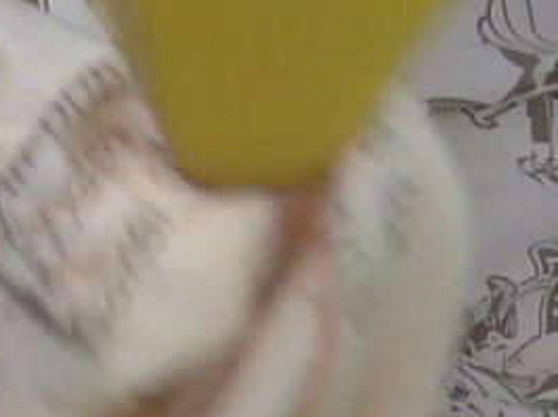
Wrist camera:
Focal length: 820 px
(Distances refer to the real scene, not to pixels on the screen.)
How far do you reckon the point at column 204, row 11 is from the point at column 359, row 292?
That's roughly 0.032 m.
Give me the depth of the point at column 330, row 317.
0.080 m from the camera.
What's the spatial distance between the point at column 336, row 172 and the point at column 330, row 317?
Around 0.014 m.
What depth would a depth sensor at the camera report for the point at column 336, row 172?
0.078 m or so.
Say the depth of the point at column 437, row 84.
That's 0.290 m.
